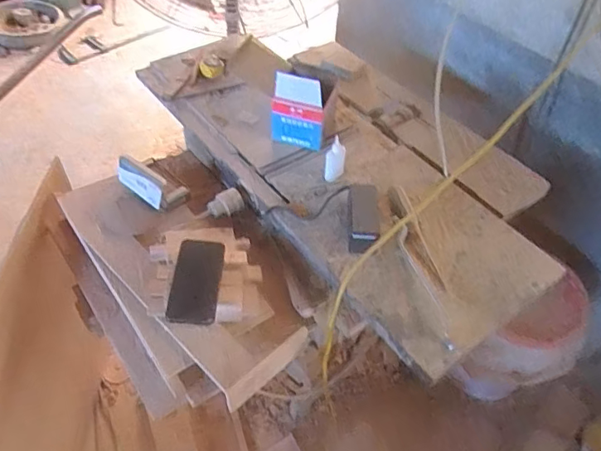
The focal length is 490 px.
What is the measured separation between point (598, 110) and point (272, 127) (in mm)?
720

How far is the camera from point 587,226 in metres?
1.240

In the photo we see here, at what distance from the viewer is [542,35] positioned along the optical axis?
1.115m

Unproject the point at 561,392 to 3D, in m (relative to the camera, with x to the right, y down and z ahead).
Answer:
(0.736, 0.471, 1.367)

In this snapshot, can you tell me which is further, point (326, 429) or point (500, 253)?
point (326, 429)

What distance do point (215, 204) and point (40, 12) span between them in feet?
6.862

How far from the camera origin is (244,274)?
82.5cm

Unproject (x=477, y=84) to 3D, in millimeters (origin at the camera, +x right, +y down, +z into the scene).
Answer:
(471, -373, 1289)

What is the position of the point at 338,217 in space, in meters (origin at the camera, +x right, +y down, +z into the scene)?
(0.070, -0.015, 0.897)

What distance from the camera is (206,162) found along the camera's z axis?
3.561 feet

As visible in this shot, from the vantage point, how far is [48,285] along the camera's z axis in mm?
1136

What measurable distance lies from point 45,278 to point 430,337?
88.2 centimetres

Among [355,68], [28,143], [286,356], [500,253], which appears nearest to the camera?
[286,356]

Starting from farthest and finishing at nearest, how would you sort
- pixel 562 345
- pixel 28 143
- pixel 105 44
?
pixel 105 44 > pixel 28 143 > pixel 562 345

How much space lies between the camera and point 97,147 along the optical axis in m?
1.996

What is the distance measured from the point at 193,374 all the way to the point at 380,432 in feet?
2.373

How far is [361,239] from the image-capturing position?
2.638ft

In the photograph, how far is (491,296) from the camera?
0.797 m

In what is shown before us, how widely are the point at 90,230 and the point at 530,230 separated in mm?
1119

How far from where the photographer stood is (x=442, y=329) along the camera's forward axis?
2.443ft

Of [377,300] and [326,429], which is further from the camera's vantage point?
[326,429]

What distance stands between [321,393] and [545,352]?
22.71 inches

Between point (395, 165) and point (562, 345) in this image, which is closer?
point (395, 165)
